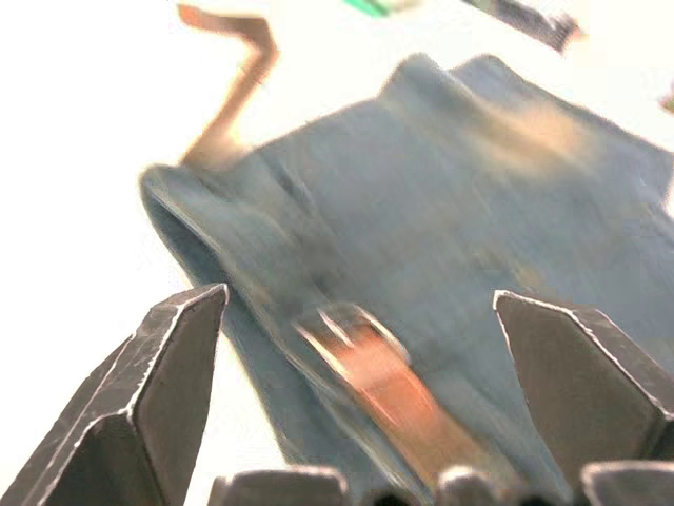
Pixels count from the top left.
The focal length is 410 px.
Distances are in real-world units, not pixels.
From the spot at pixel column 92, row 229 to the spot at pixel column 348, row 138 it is 0.193 m.
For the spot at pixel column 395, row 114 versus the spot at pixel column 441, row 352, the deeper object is the spot at pixel column 395, row 114.
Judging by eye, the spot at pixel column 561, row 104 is 0.414 m from the camera.
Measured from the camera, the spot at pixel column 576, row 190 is 0.320 m away.
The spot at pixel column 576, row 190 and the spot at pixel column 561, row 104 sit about 0.143 m from each other.
